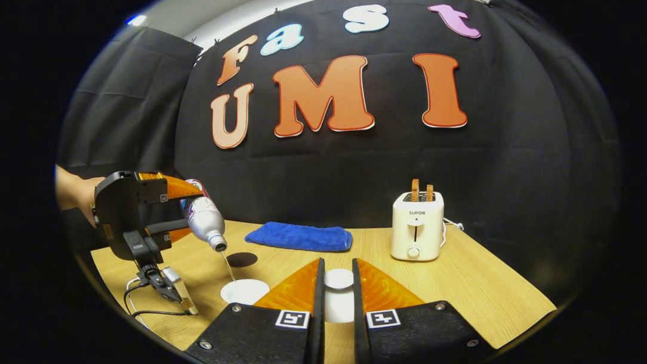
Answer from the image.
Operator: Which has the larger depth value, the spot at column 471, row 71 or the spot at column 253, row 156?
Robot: spot at column 253, row 156
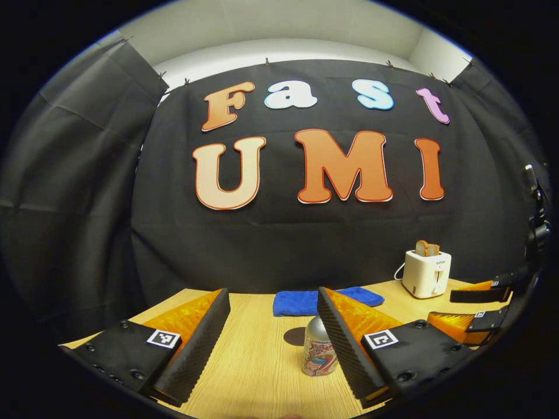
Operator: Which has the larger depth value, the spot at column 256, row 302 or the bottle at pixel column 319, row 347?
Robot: spot at column 256, row 302
